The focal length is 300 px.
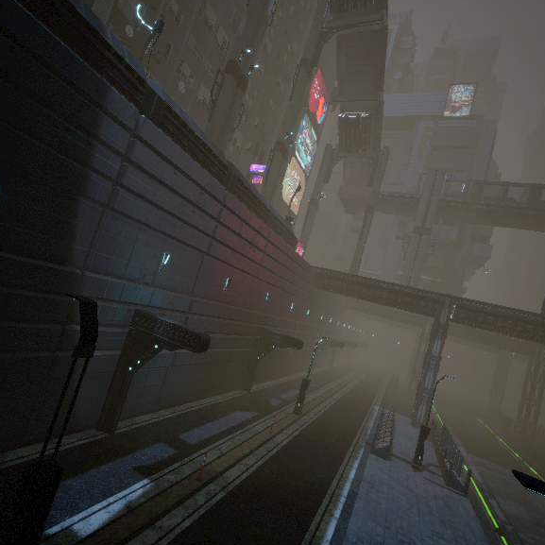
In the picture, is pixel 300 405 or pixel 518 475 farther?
pixel 300 405

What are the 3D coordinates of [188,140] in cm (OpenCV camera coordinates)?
(-392, -614, 1402)

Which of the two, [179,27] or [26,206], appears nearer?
[26,206]

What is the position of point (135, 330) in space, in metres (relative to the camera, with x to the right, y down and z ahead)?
(-5.52, 2.33, 11.98)

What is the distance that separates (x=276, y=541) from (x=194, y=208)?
1283cm

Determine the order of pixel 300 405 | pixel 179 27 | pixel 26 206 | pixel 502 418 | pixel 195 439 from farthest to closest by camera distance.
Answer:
pixel 502 418, pixel 179 27, pixel 300 405, pixel 195 439, pixel 26 206

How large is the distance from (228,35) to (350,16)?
11957 millimetres

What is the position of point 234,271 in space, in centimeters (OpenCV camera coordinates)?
(-238, -5, 1887)

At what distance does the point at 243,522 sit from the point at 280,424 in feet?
29.7

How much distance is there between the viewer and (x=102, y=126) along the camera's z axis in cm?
962

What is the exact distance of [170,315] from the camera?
560 inches

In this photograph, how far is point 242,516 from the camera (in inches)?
372

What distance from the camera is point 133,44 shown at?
21.4m

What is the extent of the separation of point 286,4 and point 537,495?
54.3 m

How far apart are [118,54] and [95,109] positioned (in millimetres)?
2408

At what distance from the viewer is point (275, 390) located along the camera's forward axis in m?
25.4

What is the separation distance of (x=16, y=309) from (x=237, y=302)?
496 inches

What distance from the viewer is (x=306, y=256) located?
242 feet

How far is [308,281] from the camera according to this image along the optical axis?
103 ft

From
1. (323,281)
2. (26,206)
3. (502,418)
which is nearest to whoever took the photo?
(26,206)

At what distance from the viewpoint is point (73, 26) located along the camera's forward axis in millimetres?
9066

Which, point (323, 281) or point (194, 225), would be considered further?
point (323, 281)

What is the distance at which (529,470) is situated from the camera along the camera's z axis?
92.3 feet
